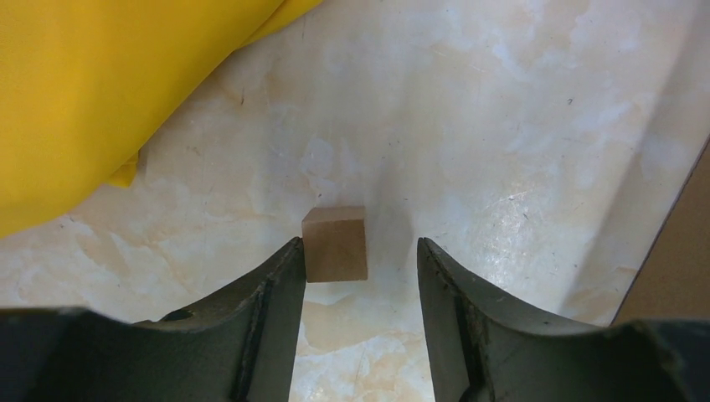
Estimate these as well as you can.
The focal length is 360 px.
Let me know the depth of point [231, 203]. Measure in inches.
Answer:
roughly 6.4 in
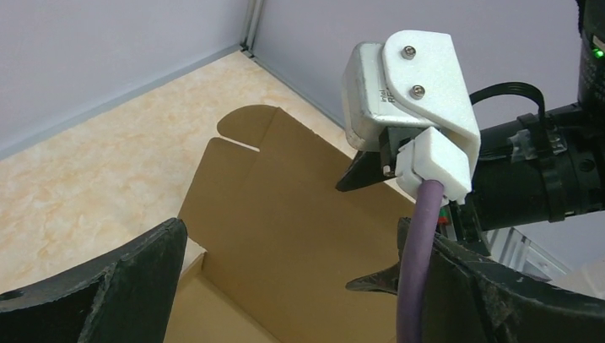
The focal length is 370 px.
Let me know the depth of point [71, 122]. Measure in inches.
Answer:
roughly 24.7 in
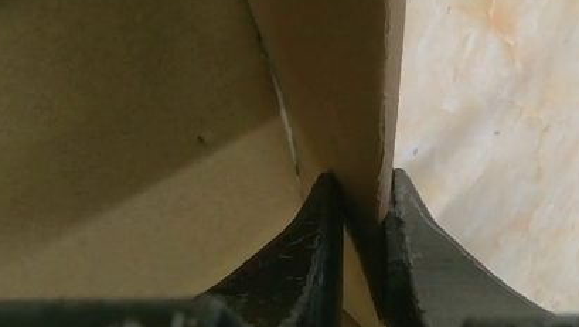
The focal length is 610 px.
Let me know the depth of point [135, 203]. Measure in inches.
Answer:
roughly 5.9 in
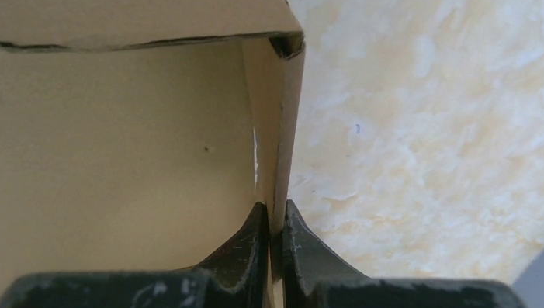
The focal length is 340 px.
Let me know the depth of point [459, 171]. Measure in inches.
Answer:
roughly 10.0 in
